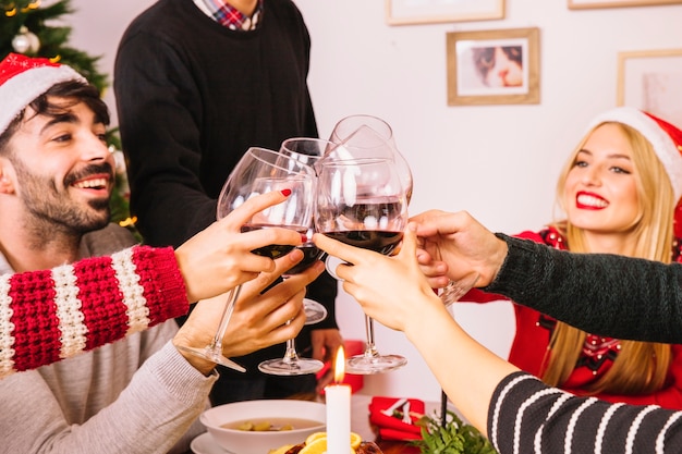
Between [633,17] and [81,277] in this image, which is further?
[633,17]

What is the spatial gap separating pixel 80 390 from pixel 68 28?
1501mm

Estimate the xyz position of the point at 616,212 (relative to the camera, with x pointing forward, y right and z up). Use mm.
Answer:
(2459, 834, 43)

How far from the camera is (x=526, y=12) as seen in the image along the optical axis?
311cm

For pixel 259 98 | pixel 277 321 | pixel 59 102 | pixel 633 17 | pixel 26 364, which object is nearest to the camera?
pixel 26 364

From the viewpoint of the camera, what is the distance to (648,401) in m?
2.21

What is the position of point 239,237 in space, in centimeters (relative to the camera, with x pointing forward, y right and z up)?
(105, -13, -1)

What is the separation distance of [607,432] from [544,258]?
1.90ft

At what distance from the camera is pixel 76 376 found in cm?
156

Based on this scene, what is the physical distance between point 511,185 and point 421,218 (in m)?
1.93

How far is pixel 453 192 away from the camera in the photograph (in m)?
3.28

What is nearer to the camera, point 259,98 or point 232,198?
point 232,198

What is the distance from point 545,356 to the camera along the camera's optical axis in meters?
2.32

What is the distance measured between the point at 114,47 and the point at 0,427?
2499 mm

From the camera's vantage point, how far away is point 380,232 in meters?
1.04

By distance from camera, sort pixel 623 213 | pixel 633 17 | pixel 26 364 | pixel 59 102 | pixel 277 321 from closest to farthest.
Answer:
pixel 26 364 < pixel 277 321 < pixel 59 102 < pixel 623 213 < pixel 633 17

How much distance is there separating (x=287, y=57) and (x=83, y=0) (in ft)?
5.85

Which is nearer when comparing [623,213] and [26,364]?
[26,364]

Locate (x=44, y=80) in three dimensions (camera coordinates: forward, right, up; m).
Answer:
(1.66, -0.61, 0.30)

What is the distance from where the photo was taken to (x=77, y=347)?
1.05m

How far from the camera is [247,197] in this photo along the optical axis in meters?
1.04

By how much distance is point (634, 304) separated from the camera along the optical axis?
1470mm

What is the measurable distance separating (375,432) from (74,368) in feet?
1.94
